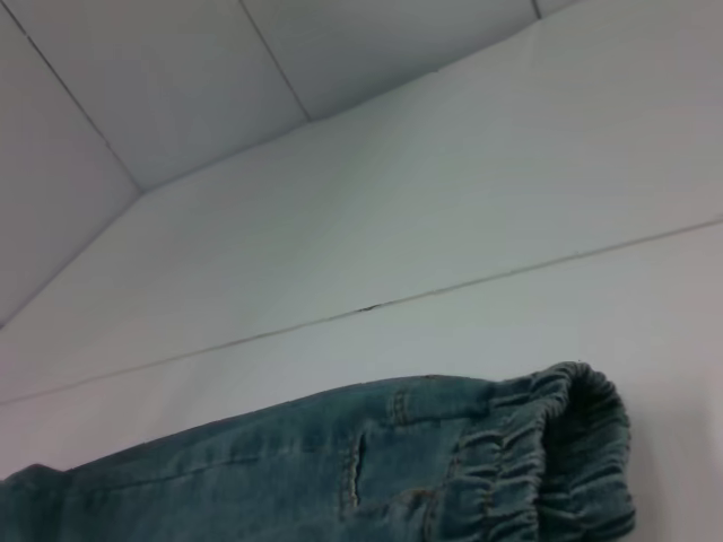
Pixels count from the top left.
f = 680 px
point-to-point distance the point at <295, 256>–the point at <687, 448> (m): 0.454
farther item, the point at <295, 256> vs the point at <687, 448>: point at <295, 256>
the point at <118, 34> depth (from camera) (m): 1.116
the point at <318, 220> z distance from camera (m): 0.742
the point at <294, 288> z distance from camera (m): 0.624
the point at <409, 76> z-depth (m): 1.027
